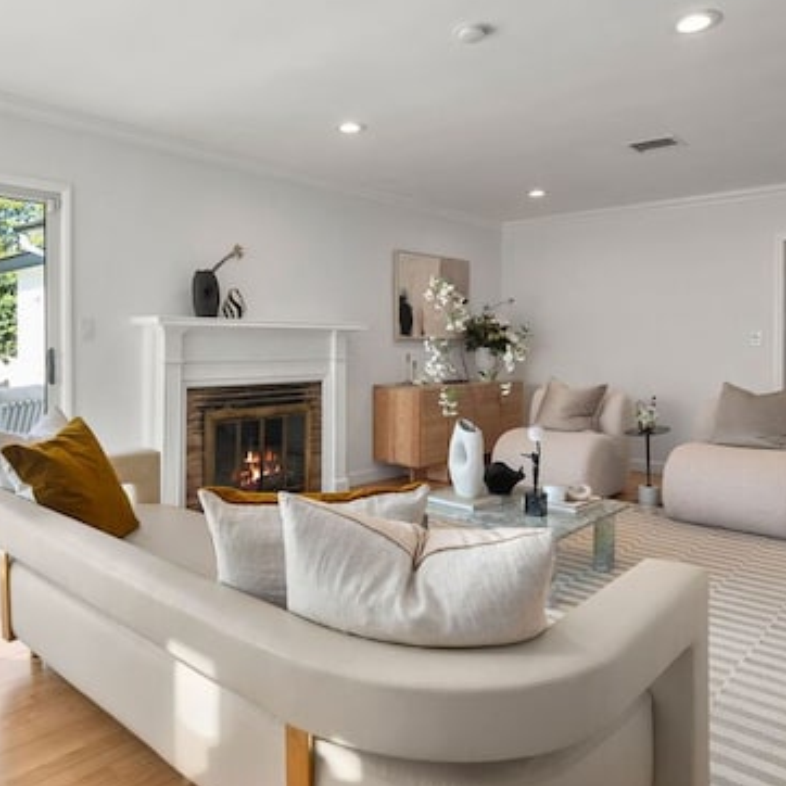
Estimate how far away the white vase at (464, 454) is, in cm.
333.0
